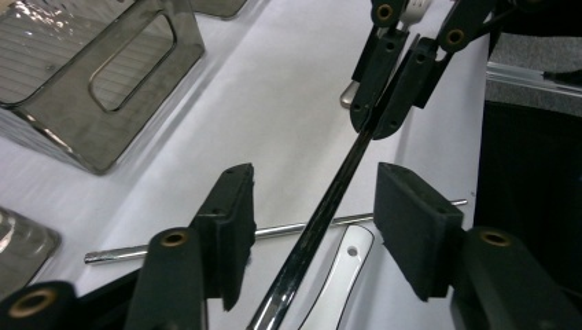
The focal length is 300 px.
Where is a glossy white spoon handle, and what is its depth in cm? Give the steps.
Position in the image: (343, 274)
Opposite edges: (327, 276), (352, 288)
Size in pixels = √((352 - 327)² + (288 - 276)²) = 28 px
Real size ≈ 1.4 cm
Distance = focal length · real size / size in pixels = 300 · 1.4 / 28 = 15.0 cm
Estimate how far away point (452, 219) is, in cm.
6.7
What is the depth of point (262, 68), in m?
0.266
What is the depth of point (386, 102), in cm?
12.3
